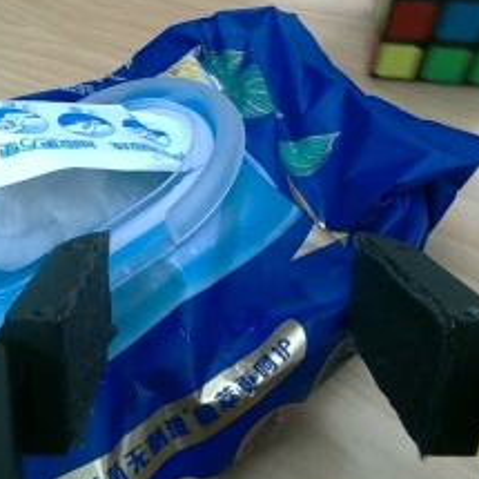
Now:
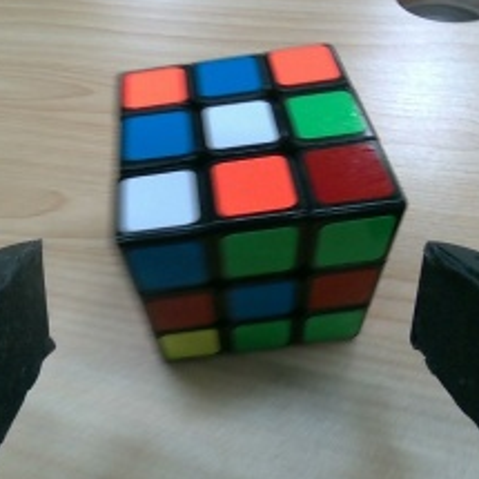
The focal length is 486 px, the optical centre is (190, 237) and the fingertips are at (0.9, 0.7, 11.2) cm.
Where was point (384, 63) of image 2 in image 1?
out of view
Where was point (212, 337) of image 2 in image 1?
[414, 57]
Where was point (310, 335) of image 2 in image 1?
[476, 74]
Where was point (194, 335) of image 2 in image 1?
[405, 50]
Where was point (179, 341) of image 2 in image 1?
[392, 55]
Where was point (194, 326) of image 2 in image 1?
[410, 39]
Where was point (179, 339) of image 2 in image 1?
[394, 52]
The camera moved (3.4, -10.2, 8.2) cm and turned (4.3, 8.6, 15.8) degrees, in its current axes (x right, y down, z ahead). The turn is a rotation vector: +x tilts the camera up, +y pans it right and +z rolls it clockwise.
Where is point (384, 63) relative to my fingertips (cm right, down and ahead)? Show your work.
In image 1: out of view, so can't triangulate
Estimated depth ≈ 20.6 cm
Right of the camera = (x - centre x) * depth / focal length = (384 - 190) * 20.6 / 486 = 8.2 cm
Down from the camera = (y - centre y) * depth / focal length = (63 - 237) * 20.6 / 486 = -7.4 cm
From the fingertips = (right, down, depth) - fingertips = (8.2, -7.4, 20.6) - (0.9, 0.7, 11.2) = (7.3, -8.1, 9.4) cm
Would closing now pinch that exact spot? no
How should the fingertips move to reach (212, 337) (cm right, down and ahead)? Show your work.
In image 1: (414, 57)
Lens distortion: small
With the camera's turn undone = (414, 57) rotated by (-4.3, -8.6, -15.8) degrees = (280, 64)
Disparity in y = 64 - 337 = -273 px
Pixels from centre = 64 - 237 = -173 px
Depth = (focal length * move down - pixels from centre * move ahead) / disparity = (486 * (-10.2) - (-173) * 8.2) / (-273) = (-4957.2 - (-1418.6)) / (-273) = -3538.6 / (-273) = 13.0 cm
Right of the camera = (x - centre x) * depth / focal length = (212 - 190) * 13.0 / 486 = 0.6 cm
Down from the camera = (y - centre y) * depth / focal length = (337 - 237) * 13.0 / 486 = 2.7 cm
From the fingertips = (right, down, depth) - fingertips = (0.6, 2.7, 13.0) - (0.9, 0.7, 11.2) = (-0.3, 2.0, 1.8) cm
Would closing now pinch that exact spot? no
